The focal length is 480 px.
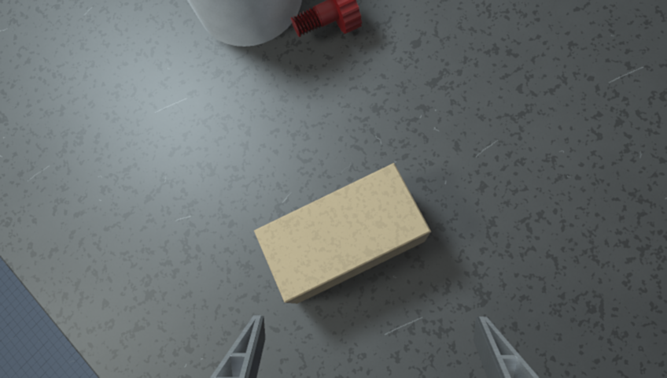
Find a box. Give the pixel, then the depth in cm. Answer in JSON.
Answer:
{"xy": [342, 235], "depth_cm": 28.2}

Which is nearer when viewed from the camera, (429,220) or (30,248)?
(429,220)

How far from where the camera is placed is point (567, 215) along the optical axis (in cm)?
31.5

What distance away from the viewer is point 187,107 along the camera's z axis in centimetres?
36.2

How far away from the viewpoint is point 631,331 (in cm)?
29.4

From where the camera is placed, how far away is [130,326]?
1.065ft

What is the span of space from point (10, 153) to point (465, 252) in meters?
0.35

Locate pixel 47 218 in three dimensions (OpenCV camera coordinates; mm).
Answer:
(-211, 22, 350)

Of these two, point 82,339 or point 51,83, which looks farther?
point 51,83

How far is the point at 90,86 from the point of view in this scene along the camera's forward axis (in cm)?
37.4

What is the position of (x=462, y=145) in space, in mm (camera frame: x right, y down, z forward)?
(91, -31, 334)

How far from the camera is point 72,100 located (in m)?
0.37

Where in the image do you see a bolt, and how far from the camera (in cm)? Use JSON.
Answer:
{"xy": [327, 15], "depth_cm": 34.2}

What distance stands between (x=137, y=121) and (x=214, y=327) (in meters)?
0.17

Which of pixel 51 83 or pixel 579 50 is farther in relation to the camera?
pixel 51 83

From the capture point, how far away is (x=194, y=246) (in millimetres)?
334

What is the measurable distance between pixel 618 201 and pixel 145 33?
0.37m

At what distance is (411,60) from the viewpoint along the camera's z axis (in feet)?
1.16

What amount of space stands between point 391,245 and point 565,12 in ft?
0.74
